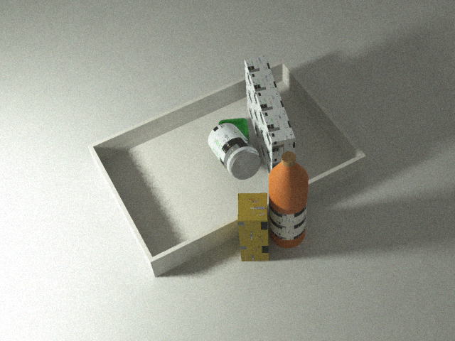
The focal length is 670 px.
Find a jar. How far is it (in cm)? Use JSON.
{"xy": [234, 151], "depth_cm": 163.8}
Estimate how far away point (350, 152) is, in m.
1.735
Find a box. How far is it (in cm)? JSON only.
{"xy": [253, 226], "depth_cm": 148.5}
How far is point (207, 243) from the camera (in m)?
1.612
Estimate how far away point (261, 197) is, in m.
1.497
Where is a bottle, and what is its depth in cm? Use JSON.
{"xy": [287, 202], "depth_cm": 146.5}
